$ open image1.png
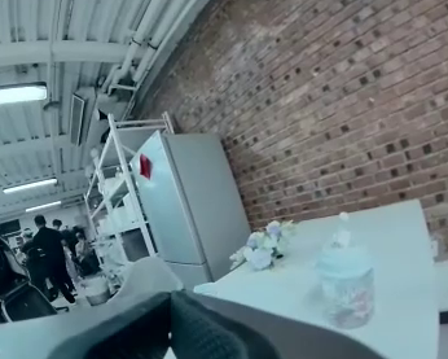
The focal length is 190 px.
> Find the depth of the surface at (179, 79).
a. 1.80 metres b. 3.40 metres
a
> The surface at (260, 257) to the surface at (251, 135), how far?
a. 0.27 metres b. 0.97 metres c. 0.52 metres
b
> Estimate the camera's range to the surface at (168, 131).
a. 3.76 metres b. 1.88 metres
b
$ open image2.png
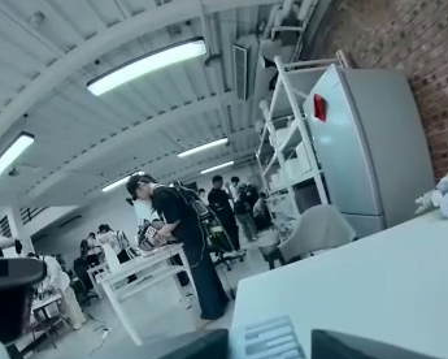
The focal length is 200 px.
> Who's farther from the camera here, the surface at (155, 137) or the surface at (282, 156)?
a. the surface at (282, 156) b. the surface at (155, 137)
b
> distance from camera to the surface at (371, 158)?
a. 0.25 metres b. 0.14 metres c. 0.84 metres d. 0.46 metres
c
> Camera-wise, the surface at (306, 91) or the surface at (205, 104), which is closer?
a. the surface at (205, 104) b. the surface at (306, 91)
b
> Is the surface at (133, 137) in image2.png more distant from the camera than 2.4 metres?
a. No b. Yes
b
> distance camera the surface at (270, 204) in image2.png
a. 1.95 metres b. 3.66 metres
b
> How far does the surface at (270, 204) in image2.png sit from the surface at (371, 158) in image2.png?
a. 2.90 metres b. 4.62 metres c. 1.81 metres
a
